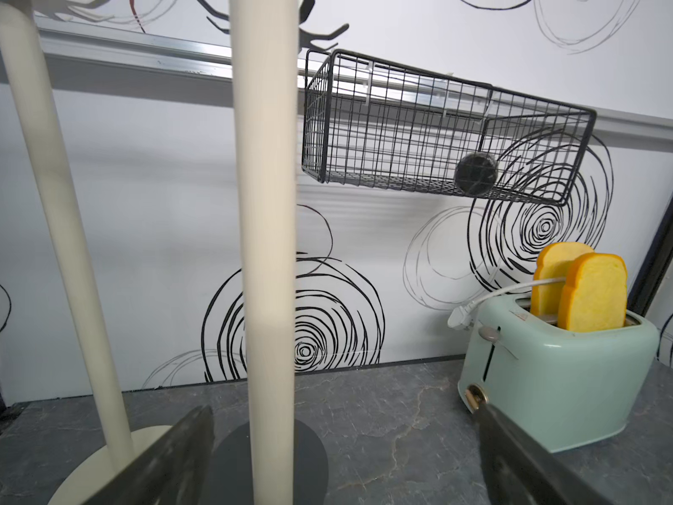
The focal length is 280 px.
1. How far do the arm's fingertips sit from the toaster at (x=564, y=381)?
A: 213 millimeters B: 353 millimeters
B
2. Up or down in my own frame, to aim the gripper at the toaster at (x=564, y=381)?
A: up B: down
B
